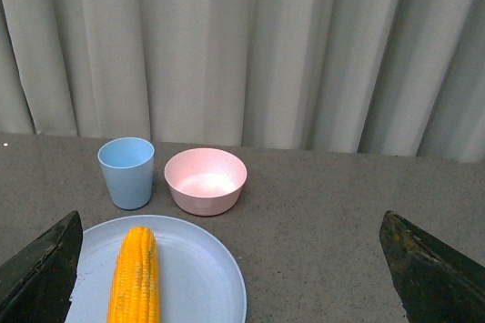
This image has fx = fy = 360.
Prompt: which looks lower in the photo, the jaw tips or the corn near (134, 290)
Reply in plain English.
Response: In the photo, the corn near (134, 290) appears lower than the jaw tips.

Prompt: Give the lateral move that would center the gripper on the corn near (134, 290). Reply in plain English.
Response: The left/right gap between the gripper fingers and the corn near (134, 290) measures 6.4 centimetres left.

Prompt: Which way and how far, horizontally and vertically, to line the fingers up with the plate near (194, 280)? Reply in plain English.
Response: The alignment correction needed for the plate near (194, 280) in the gripper's own frame is 0.9 centimetres left and 26.9 centimetres down.

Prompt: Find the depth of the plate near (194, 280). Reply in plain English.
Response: Seen from the camera, the plate near (194, 280) lies at a depth of 40.3 centimetres.

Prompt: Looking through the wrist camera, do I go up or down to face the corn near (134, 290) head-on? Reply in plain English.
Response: Judging by the wrist camera, the tool tip reaches alignment with the corn near (134, 290) by moving down.

